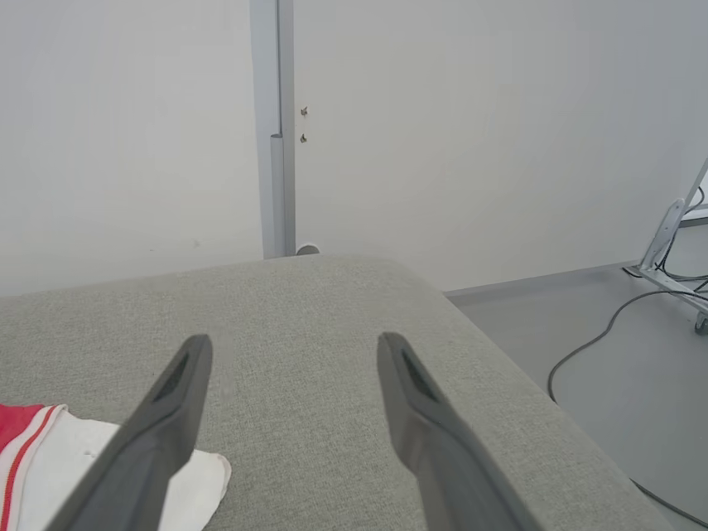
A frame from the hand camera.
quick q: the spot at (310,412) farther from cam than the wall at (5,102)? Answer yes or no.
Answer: no
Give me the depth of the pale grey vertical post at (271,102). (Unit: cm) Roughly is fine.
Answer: 59
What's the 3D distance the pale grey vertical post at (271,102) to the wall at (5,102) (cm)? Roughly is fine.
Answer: 34
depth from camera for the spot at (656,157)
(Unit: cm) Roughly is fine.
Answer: 98
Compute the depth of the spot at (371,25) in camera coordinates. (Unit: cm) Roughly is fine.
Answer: 61
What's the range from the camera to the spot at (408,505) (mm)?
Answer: 230
